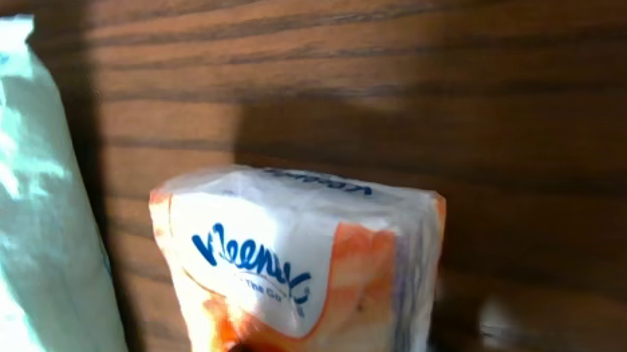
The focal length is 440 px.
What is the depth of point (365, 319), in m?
0.070
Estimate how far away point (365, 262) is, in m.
0.067
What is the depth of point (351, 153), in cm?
9.1
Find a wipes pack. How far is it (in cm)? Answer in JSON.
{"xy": [300, 250], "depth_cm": 6.9}
